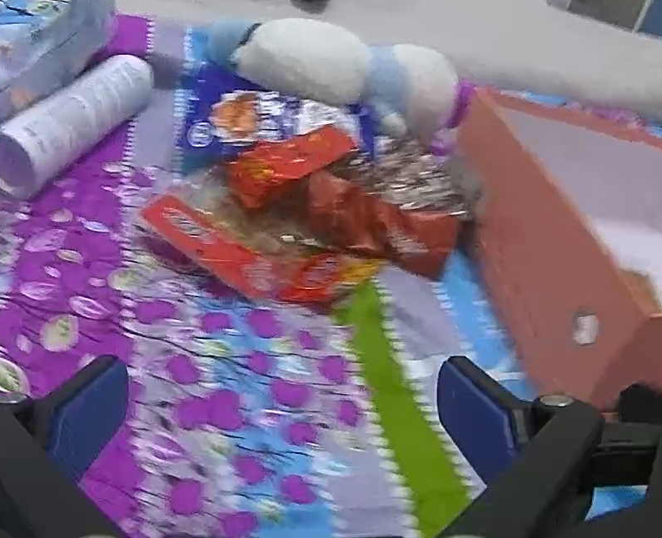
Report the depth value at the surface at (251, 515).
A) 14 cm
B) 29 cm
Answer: B
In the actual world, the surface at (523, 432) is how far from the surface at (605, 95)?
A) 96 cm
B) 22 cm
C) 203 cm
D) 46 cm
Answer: A
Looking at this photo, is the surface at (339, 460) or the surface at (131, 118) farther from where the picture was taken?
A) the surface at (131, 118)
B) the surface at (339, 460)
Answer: A
